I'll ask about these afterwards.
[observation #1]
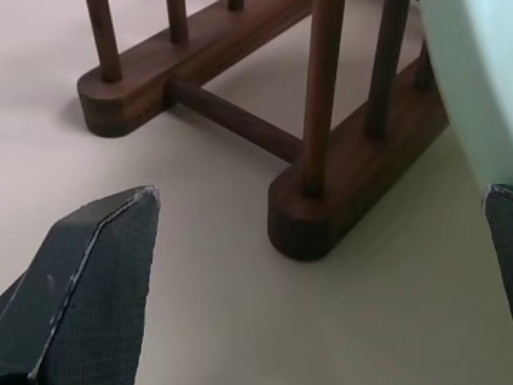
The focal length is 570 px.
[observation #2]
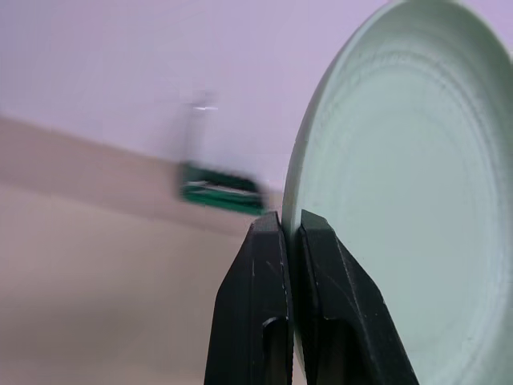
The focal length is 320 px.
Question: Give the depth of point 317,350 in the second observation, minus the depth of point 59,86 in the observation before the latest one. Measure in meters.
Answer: -0.172 m

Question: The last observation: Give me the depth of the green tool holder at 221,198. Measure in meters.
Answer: 0.524 m

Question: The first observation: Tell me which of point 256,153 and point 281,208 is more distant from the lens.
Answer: point 256,153

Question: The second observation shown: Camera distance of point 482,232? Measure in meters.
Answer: 0.181 m

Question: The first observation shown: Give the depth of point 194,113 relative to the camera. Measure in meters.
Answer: 0.228 m

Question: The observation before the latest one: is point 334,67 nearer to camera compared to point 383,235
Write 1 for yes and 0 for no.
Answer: 1

